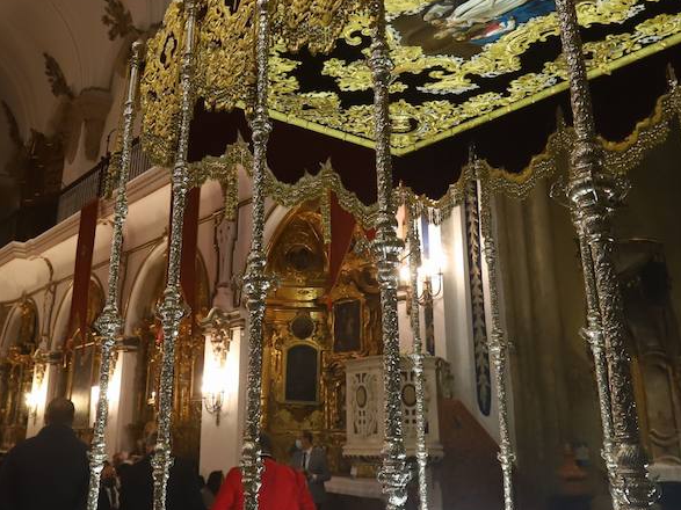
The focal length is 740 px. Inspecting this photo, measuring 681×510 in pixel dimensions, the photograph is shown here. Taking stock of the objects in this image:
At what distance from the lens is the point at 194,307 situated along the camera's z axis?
402 inches

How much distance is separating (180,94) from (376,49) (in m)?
2.11

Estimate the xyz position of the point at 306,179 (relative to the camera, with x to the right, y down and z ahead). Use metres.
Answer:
(-0.28, -0.63, 5.95)

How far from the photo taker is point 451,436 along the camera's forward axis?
24.6 ft

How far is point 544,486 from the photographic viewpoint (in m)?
7.92

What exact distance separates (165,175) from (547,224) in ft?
15.7

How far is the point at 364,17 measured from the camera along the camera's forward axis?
4122 millimetres

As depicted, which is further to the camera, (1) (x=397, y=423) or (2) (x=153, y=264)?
(2) (x=153, y=264)

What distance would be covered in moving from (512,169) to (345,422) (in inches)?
200

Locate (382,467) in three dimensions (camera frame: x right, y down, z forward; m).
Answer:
(0.13, 0.68, 2.54)

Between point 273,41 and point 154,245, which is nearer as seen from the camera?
point 273,41

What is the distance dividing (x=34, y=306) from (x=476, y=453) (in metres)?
11.9

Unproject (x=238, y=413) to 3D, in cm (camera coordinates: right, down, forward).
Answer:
(-127, 188, 924)

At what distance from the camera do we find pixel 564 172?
854cm

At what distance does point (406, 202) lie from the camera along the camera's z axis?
651cm

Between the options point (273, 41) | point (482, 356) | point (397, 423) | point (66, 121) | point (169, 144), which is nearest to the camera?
point (397, 423)

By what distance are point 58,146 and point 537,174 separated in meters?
11.9

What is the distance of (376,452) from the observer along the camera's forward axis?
7798 millimetres

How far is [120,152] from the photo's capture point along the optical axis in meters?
4.79

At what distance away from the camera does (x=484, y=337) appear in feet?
26.2

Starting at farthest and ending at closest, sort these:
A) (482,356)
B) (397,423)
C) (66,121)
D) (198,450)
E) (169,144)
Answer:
(66,121) > (198,450) > (482,356) > (169,144) > (397,423)

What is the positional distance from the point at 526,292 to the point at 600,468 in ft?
6.51

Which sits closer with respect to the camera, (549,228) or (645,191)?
(549,228)
